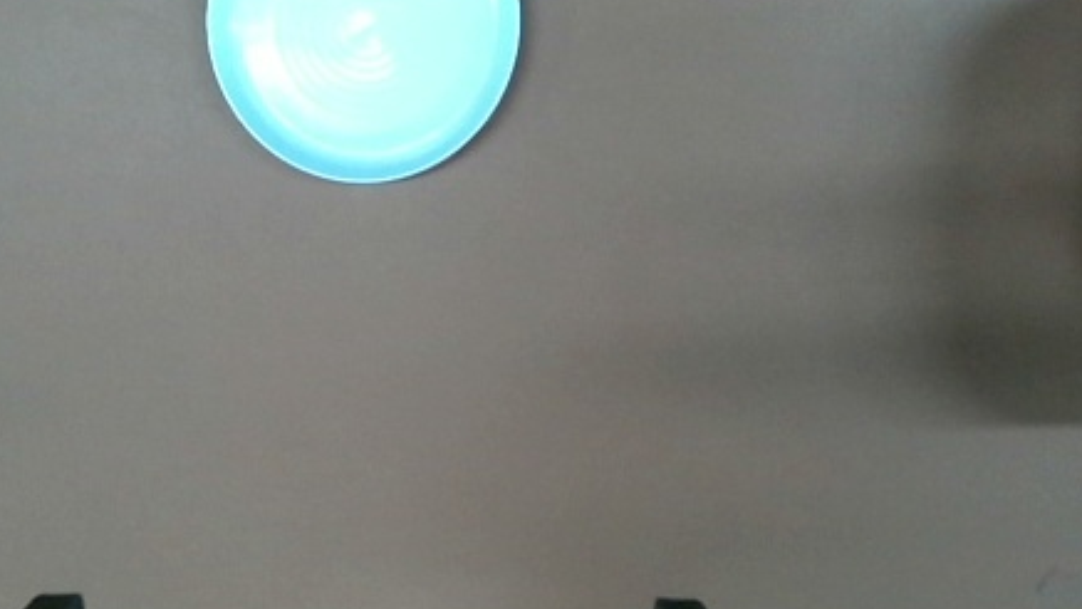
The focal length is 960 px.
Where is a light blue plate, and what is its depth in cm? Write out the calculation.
Location: (362, 1)
Edges: (206, 19), (518, 19)
Size in pixels = 518 − 206 = 312 px
Actual size ≈ 18.4 cm
Distance from the camera = focal length × actual size ÷ size in pixels = 960 × 18.4 ÷ 312 = 56.6 cm
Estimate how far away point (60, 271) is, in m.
0.621
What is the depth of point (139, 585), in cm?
65.6
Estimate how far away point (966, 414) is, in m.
0.587
